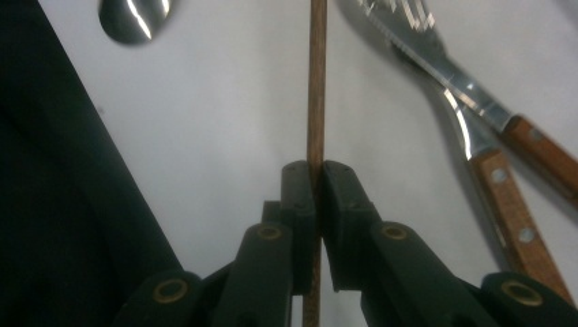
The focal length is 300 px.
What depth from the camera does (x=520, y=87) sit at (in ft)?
0.461

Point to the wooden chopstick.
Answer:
[314, 82]

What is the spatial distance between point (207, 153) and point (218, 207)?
1.05 inches

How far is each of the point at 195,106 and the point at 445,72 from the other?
0.118 m

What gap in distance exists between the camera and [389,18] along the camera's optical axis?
0.467 feet

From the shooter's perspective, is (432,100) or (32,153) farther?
(32,153)

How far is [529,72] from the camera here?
5.56 inches

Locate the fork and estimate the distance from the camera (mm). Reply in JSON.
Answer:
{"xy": [469, 141], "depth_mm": 133}

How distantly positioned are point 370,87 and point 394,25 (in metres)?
0.032

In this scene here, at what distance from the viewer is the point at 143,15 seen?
0.490 ft

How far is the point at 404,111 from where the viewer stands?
5.57 inches

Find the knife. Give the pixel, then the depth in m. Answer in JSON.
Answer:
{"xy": [518, 132], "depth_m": 0.127}

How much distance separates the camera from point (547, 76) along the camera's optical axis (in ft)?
0.461

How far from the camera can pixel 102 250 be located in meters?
0.152

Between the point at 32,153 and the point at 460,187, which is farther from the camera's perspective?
the point at 32,153

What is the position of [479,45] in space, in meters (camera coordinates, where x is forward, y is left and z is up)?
(0.143, -0.093, 0.057)

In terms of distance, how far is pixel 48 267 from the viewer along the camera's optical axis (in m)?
0.146

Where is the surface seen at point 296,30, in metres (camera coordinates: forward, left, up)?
(0.147, -0.004, 0.066)

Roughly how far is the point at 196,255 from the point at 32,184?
10.0 centimetres
